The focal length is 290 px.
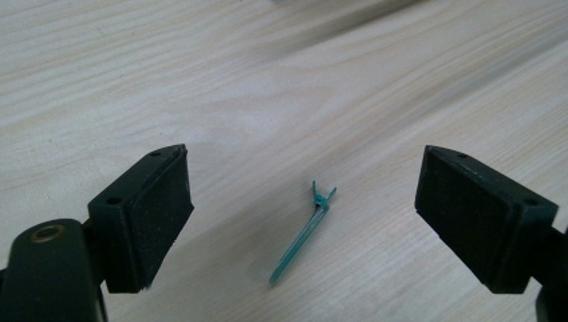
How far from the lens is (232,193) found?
0.147 m

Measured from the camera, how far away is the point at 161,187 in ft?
0.257

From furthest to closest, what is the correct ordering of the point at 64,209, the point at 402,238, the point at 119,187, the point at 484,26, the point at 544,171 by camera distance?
1. the point at 484,26
2. the point at 544,171
3. the point at 402,238
4. the point at 64,209
5. the point at 119,187

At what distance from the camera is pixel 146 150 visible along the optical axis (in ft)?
0.481

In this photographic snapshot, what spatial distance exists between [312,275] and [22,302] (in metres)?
0.116

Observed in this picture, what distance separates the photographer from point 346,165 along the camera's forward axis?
6.32 inches

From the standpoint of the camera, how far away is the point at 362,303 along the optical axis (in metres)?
0.142

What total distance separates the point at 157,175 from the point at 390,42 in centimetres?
17.1

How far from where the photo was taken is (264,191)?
0.493 feet

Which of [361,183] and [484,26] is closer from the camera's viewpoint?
[361,183]

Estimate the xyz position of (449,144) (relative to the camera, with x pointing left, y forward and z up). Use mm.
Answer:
(-101, 174, 10)

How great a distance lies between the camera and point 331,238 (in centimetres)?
14.9

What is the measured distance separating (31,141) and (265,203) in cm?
11.8

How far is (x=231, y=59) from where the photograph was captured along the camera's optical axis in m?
0.168

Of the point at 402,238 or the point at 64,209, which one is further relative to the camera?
the point at 402,238

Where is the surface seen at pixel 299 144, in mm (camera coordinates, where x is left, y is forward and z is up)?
(-9, 160, 9)

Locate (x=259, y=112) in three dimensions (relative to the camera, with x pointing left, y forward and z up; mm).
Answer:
(13, 162, 27)

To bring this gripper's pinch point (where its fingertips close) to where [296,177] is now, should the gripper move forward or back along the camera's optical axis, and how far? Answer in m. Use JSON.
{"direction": "forward", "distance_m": 0.042}

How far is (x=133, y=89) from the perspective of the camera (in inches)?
6.08

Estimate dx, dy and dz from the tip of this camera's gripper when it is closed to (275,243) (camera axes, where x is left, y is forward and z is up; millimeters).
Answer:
(14, 31, -34)

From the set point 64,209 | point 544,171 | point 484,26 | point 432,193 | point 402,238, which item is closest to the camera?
point 432,193

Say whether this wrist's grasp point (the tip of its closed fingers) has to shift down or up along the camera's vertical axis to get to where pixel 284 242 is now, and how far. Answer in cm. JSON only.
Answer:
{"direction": "down", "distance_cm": 3.4}

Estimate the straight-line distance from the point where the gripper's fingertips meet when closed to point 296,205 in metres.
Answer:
0.042

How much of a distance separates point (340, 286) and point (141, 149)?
12.1cm

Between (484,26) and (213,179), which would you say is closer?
(213,179)

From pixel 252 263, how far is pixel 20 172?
0.117 metres

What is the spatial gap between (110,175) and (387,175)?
0.475 ft
